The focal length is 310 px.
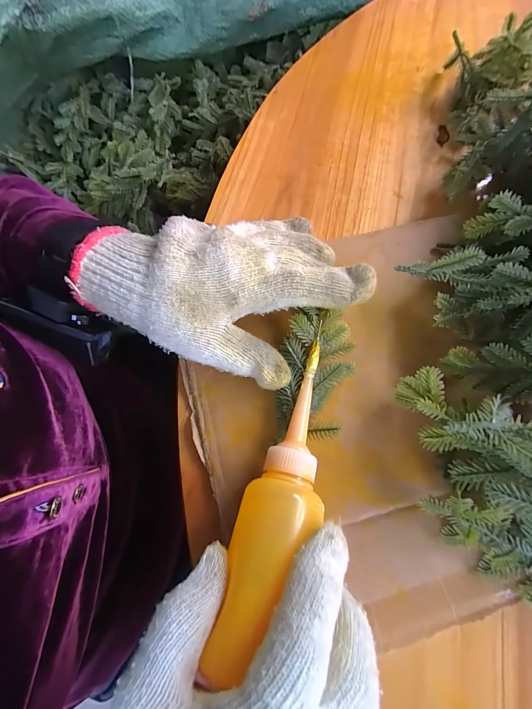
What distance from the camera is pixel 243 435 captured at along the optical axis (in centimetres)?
20.5

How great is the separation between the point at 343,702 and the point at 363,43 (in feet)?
1.776

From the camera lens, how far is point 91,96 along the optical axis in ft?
1.672

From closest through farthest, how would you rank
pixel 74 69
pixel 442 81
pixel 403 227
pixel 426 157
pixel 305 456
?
pixel 305 456
pixel 403 227
pixel 426 157
pixel 442 81
pixel 74 69

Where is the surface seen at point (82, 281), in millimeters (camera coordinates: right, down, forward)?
(-112, -44, 189)

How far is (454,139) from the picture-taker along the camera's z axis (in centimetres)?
30.8

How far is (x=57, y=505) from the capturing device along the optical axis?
0.173 m

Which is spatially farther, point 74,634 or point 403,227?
point 403,227

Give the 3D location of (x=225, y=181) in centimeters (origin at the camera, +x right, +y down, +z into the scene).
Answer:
(-3.9, -16.3, 29.7)

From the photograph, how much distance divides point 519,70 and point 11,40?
58.9cm

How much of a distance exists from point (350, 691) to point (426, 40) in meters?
0.561

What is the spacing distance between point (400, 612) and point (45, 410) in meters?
0.245

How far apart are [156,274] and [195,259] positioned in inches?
0.92

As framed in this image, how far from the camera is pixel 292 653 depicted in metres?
0.101

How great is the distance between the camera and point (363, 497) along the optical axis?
0.629 feet

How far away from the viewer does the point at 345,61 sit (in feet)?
1.143

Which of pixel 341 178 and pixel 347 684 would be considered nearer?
pixel 347 684

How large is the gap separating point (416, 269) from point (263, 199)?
0.151 meters

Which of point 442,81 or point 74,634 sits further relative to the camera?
point 442,81

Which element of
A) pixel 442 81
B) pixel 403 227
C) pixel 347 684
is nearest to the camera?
pixel 347 684

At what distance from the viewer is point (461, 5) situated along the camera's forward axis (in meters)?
0.384

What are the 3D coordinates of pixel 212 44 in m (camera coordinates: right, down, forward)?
(-0.079, -0.460, 0.473)

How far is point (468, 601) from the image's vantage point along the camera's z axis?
0.175 m
